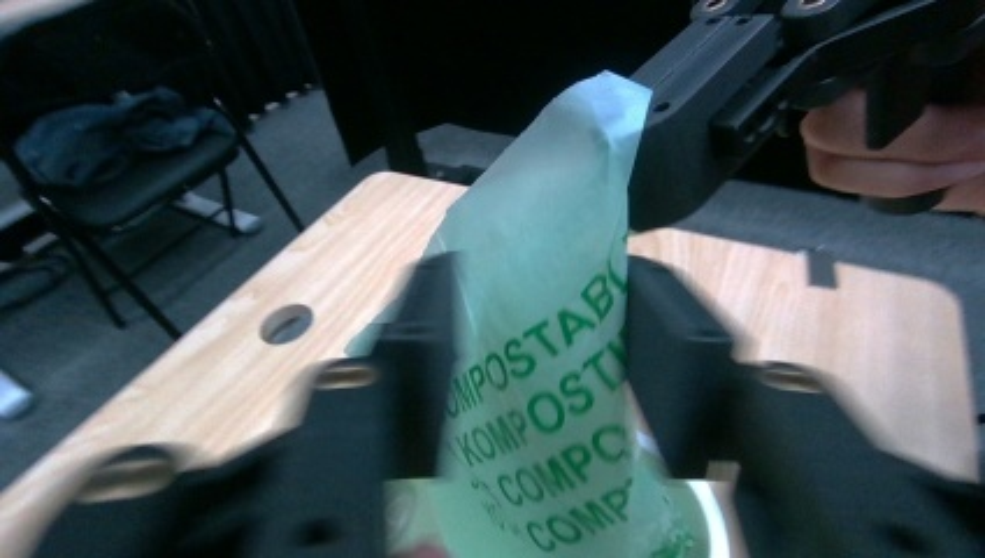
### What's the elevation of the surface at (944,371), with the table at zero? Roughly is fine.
0 centimeters

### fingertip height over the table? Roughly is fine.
24 centimeters

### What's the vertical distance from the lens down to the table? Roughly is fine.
33 centimeters

